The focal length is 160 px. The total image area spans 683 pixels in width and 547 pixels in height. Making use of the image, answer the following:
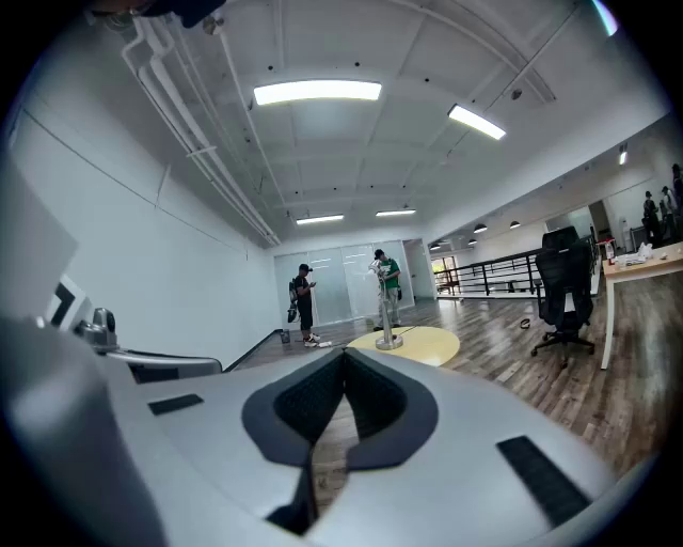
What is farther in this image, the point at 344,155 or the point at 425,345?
the point at 344,155

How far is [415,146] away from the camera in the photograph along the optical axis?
3.022 meters

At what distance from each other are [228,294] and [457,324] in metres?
4.357

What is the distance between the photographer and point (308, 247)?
211.75 inches

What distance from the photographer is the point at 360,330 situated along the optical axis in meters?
3.723

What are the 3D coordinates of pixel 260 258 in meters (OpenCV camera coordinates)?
(-2.465, -0.337, 4.560)

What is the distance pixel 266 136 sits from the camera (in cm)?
231.8

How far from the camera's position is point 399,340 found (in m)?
0.801

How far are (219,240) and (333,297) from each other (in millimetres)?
3621

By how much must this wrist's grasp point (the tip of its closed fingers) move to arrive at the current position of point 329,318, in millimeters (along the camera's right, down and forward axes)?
(-423, 1563, 4979)

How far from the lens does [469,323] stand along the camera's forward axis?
2.453 meters

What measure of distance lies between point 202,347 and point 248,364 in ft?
3.187

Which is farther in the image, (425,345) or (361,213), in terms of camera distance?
(361,213)

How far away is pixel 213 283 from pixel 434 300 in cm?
631.5

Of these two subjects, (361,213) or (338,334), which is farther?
(361,213)

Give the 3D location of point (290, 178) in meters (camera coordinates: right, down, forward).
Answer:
(-1.315, -2.297, 3.689)

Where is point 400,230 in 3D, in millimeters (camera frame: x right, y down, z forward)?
(2178, -1456, 5739)

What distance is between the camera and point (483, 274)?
3.614m

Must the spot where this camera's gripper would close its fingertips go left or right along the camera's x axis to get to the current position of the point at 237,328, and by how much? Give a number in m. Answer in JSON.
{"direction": "left", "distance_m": 2.017}

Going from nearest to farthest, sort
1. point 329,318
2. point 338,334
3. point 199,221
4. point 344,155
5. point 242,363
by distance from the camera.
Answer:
point 199,221 → point 242,363 → point 344,155 → point 338,334 → point 329,318

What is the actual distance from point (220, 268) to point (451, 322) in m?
4.548

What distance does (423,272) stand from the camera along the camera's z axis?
5.770 meters

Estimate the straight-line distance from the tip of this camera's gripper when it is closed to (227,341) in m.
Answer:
3.178

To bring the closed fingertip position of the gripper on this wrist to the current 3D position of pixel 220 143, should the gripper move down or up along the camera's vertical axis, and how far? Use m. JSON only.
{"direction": "up", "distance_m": 2.294}

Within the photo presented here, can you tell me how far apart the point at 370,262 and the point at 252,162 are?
443.5cm

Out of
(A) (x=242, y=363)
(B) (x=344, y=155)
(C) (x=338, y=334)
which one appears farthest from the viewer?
(C) (x=338, y=334)

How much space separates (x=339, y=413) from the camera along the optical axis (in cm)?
114.5
